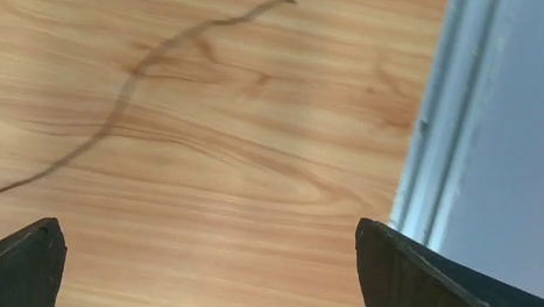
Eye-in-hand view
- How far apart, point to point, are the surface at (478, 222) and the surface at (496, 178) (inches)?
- The distance is about 1.3 inches.
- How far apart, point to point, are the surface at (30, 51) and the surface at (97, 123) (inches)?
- The distance is about 2.2 inches.
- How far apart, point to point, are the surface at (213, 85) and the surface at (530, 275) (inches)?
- The distance is about 8.5 inches.
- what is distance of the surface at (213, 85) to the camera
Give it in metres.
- Approximately 0.302 metres.
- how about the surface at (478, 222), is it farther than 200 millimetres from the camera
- yes
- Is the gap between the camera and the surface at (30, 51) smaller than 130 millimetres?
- no
